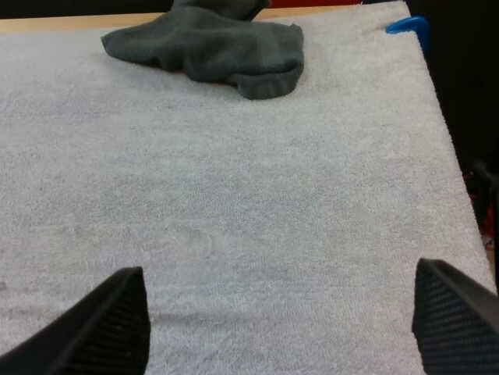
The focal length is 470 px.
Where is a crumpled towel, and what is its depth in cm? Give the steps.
Location: (214, 43)
Edges: (105, 50), (302, 50)
Apparent size = 302 - 105 = 197 px
True size: about 25.3 cm
Depth = focal length * true size / apparent size = 470 * 25.3 / 197 = 60.4 cm
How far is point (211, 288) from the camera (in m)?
0.376
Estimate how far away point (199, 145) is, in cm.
49.5
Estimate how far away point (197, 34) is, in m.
0.553
